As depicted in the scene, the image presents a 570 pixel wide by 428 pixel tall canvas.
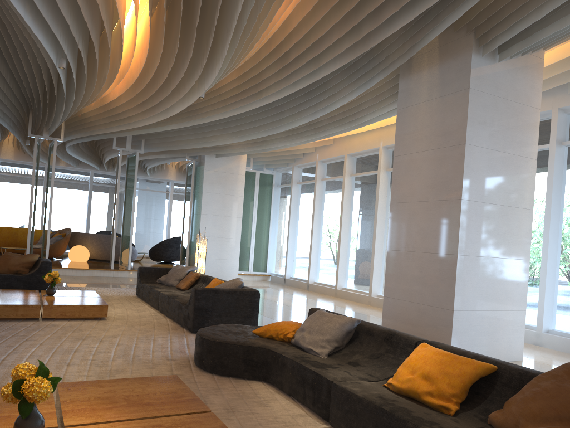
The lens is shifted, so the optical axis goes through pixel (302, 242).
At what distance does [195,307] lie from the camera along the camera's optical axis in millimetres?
6200

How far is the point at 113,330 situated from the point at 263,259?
943 centimetres

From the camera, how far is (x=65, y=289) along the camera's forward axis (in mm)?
9714

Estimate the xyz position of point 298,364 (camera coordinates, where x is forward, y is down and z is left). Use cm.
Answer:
(387, 95, 3)

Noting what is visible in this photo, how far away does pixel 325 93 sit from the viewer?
813 centimetres

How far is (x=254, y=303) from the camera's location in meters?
6.58

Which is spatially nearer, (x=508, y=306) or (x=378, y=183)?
(x=508, y=306)

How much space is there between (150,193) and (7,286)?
12396 millimetres

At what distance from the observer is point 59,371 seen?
4.19 metres

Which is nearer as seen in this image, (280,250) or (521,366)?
(521,366)

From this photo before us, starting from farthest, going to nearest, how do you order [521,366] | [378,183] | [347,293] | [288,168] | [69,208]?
[69,208] > [288,168] > [347,293] > [378,183] > [521,366]

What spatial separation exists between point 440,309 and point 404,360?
2.13 m

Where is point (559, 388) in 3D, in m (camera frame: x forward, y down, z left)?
(2.56, 0.75, -1.33)

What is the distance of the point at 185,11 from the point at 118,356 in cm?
550

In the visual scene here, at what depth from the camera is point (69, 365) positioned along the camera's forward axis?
14.4 feet

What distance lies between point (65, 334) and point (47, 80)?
5486mm

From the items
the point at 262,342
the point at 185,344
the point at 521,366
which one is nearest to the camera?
the point at 521,366

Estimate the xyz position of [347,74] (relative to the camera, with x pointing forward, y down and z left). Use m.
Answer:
(7.25, -2.47, -0.67)

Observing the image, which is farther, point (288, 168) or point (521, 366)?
point (288, 168)

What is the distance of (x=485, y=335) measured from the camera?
228 inches

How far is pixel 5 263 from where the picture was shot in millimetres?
9073

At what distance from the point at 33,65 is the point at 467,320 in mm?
7611

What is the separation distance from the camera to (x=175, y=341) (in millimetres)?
5728
